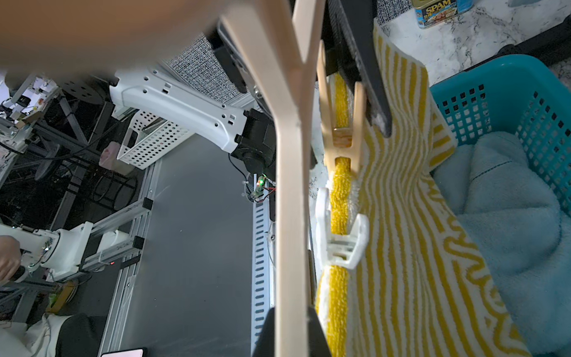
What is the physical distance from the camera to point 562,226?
11.23 inches

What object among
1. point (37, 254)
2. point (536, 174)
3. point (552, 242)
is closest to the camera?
point (552, 242)

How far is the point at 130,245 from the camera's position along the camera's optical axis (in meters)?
0.764

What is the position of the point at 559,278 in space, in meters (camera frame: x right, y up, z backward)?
(0.262, -0.089, -0.262)

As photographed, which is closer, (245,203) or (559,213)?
(559,213)

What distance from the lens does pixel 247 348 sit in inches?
18.56

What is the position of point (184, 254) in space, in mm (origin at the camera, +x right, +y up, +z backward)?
(-235, -163, -659)

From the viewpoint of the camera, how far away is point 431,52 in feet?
1.652

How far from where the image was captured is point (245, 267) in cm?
54.3

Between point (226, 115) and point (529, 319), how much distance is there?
0.435 m

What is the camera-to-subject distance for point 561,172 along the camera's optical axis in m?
0.287

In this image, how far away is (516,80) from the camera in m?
0.308

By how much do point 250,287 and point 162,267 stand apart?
11.20 inches

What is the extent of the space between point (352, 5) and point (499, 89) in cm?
29.7

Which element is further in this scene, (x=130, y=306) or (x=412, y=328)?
(x=130, y=306)

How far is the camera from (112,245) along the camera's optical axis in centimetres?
82.5

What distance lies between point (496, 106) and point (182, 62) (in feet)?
2.259
